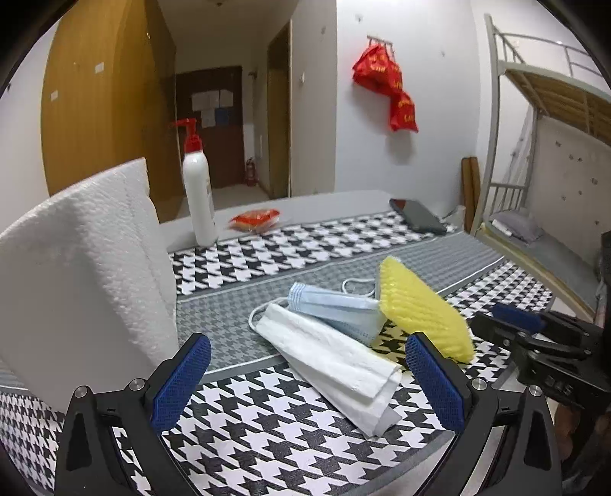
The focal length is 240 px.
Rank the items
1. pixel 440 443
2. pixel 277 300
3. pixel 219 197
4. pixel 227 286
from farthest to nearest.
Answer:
pixel 219 197
pixel 227 286
pixel 277 300
pixel 440 443

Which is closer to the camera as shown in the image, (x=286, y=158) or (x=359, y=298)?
(x=359, y=298)

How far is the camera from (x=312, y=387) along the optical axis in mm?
165

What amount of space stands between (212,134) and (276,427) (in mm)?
3880

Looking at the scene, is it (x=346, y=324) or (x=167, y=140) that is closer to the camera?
(x=346, y=324)

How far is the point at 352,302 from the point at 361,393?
74 millimetres

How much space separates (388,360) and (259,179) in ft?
11.715

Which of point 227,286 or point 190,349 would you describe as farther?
point 227,286

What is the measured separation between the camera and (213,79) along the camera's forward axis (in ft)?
8.274

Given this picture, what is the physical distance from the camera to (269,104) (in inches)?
87.03

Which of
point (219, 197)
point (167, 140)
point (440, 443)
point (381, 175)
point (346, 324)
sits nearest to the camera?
point (440, 443)

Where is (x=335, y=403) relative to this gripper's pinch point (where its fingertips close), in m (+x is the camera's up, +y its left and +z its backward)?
(-0.063, -0.020, -0.015)

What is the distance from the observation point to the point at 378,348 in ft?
0.635

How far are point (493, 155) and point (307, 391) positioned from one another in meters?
1.431

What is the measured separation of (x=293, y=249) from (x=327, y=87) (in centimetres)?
132.7

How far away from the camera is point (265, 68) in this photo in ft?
6.678

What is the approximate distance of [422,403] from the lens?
0.470ft

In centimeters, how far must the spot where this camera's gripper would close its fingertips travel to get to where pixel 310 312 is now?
7.4

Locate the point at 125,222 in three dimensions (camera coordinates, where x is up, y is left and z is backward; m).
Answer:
(0.028, 0.118, -0.117)

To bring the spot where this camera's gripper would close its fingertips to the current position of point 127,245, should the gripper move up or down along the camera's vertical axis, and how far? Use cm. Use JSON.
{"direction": "up", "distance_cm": 4.8}

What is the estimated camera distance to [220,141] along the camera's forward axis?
313.8cm

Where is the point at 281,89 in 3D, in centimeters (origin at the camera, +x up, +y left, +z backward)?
(197.5, 29.1, -208.6)

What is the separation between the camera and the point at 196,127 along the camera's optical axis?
285.9 cm

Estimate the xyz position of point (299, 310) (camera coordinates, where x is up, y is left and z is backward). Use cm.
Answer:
(-3.9, 0.6, -20.5)

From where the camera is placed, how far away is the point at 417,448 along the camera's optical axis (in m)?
0.113

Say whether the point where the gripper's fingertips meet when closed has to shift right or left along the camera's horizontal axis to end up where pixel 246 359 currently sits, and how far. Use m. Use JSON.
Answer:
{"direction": "left", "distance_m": 0.052}

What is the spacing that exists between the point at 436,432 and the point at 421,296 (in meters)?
0.112
